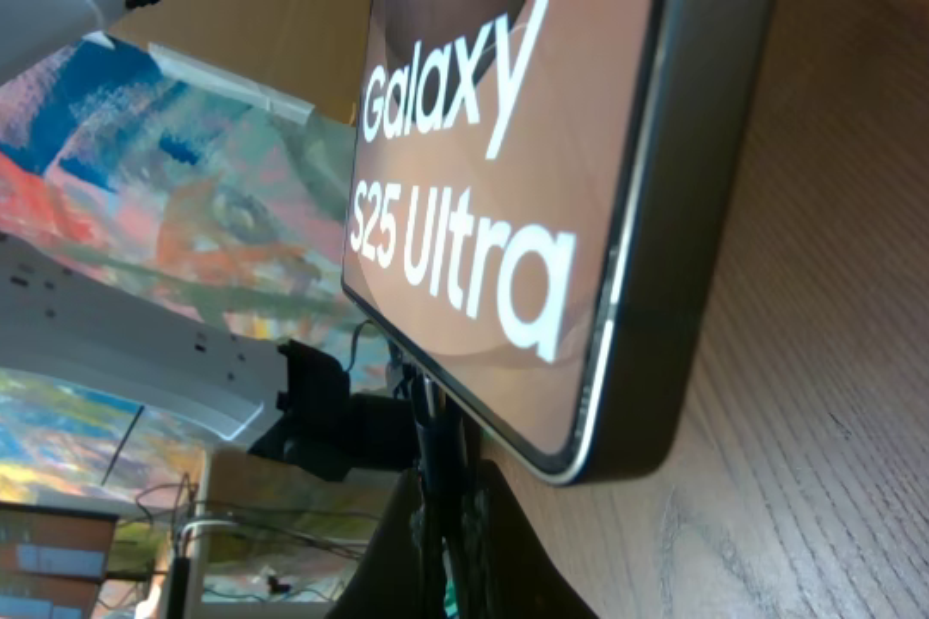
Input: Estimate how far the phone @ <525, 207> sits to the left or right of the gripper tips. Give it in mm.
Output: Close to 8 millimeters right.
Input: State the up/down offset of the phone @ <525, 207> from the gripper's pointing line in the tool frame. Give it in mm.
Output: Moving 59 millimeters up aligns it.
